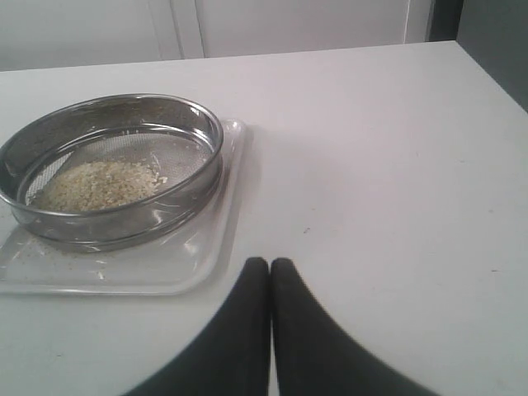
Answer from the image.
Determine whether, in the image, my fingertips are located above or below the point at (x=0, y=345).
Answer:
Above
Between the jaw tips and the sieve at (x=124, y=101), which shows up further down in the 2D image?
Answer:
The jaw tips
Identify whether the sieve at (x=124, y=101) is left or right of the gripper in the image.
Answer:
Left
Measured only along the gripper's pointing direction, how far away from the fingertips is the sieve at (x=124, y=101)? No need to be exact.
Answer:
~36cm
